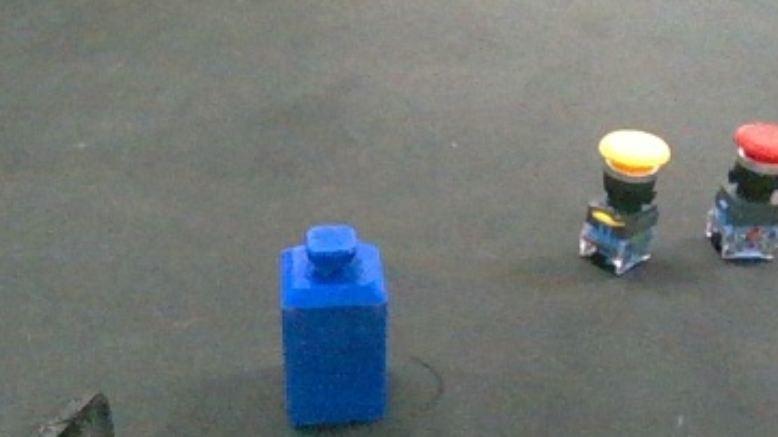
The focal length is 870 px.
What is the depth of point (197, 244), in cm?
54.1
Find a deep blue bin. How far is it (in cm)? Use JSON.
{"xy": [335, 302], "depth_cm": 36.9}
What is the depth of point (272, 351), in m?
0.452
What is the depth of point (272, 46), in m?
0.862
